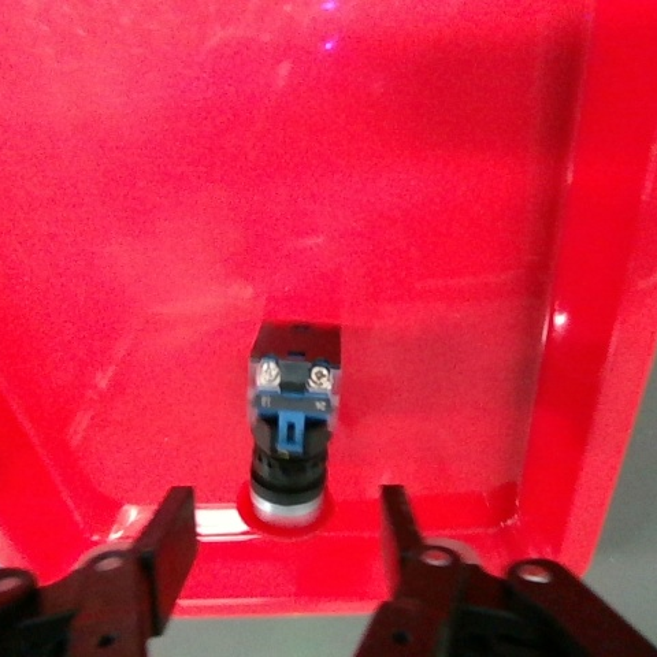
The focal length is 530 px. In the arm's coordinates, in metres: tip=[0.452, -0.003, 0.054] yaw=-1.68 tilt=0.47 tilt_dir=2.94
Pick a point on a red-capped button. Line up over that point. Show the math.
Red-capped button: at (290, 431)
Spot straight below the gripper: (293, 493)
Error right in the image ≈ 0.000 m
Error up in the image ≈ 0.025 m
Image right, in the arm's axes = (cos(yaw), sin(yaw)) = (cos(-1.68), sin(-1.68)) = (-0.109, -0.994)
Image up, in the arm's axes = (-sin(yaw), cos(yaw)) = (0.994, -0.109)
Move = error right * image right + error up * image up = 0.000 * (-0.109, -0.994) + 0.025 * (0.994, -0.109) = (0.025, -0.003) m
Target = tip + move = (0.452, -0.003) + (0.025, -0.003) = (0.477, -0.006) m
Distance to move = sqrt(0.025^2 + (-0.003)^2) = 0.025 m
Lined up already (within 0.02 m)? 0.025 >= 0.02, so no
